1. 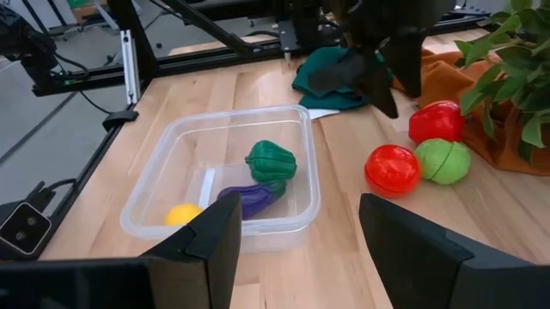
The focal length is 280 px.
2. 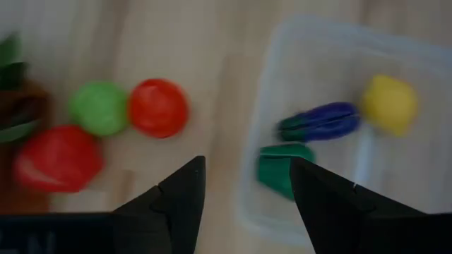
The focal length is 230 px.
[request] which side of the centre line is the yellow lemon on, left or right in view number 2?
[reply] right
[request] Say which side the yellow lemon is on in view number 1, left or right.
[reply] left
